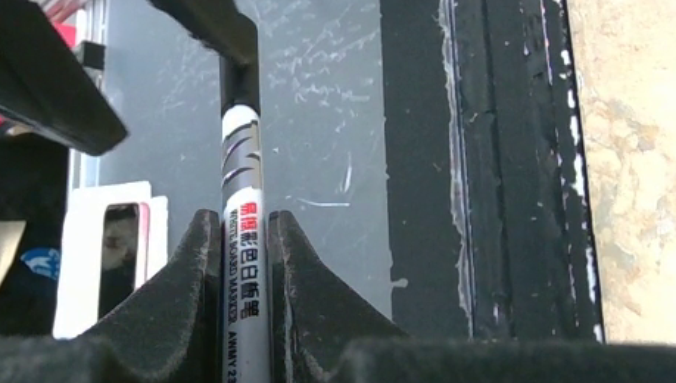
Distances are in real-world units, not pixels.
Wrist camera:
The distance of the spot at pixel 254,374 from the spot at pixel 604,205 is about 24.8 cm.
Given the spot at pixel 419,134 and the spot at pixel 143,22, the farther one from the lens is the spot at pixel 143,22.
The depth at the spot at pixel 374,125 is 39.1 cm.
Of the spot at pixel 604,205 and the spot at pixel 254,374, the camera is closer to the spot at pixel 254,374.
